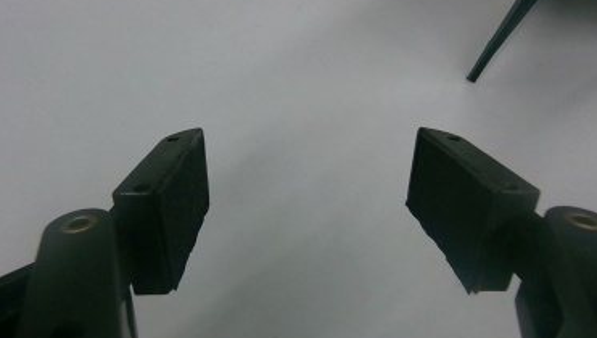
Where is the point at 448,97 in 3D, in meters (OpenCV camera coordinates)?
(0.085, -0.041, 0.202)

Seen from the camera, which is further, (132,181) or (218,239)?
(218,239)

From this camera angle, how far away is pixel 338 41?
8.53 inches

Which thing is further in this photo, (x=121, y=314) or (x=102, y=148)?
(x=102, y=148)

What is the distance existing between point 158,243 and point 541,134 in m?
0.205

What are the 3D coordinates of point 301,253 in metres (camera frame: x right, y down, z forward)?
(0.001, 0.039, 0.161)

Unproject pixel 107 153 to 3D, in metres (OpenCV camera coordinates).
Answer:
(-0.099, -0.008, 0.177)

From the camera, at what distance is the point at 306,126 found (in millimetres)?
189

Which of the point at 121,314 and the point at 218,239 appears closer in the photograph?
the point at 121,314

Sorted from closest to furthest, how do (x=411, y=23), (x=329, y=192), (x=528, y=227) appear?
(x=528, y=227) → (x=329, y=192) → (x=411, y=23)

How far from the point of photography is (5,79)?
0.194 meters

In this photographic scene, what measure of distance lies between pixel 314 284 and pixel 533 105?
162mm

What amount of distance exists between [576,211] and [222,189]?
137mm

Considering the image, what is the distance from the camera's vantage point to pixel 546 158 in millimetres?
188

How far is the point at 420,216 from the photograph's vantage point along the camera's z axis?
0.106 meters

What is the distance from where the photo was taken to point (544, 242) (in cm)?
6.9

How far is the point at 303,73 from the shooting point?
0.205m

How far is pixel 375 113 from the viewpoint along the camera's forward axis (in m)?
0.195

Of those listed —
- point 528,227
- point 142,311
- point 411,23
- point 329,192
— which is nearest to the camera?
point 528,227

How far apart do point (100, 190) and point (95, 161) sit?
0.056 feet

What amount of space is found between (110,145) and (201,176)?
0.341 feet

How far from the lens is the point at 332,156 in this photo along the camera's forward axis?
182 millimetres
